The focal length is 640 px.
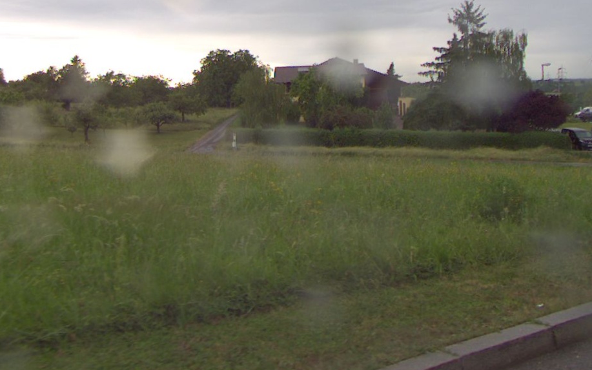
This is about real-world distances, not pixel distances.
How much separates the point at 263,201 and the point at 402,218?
5.19 ft

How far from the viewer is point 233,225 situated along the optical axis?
6.09 m

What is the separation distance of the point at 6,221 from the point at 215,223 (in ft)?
5.94

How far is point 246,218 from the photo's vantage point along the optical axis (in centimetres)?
638

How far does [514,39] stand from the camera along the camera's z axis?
73.1 metres

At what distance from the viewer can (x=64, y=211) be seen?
214 inches

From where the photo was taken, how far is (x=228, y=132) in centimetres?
6906

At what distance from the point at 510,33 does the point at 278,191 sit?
2761 inches

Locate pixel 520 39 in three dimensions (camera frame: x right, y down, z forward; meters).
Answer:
(24.07, -15.45, 73.30)

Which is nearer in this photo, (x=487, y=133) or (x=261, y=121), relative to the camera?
(x=487, y=133)

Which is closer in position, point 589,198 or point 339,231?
point 339,231

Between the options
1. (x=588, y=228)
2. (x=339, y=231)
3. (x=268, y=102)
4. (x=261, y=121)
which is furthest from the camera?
(x=261, y=121)

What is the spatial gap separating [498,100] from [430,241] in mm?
62510

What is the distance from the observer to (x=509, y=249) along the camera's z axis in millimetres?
6685

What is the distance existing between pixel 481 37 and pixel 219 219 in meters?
65.1

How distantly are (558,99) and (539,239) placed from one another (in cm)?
6156

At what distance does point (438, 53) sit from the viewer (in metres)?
66.7

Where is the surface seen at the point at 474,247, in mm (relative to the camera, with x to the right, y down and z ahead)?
(1663, 554, 6559)

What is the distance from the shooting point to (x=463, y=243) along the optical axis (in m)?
6.50

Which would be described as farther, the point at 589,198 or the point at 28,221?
the point at 589,198

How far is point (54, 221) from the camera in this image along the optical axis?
530cm

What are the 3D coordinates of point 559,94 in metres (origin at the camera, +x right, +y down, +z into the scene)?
(24.15, -8.34, 63.78)

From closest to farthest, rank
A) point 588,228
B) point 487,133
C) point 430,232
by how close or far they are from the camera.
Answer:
point 430,232, point 588,228, point 487,133
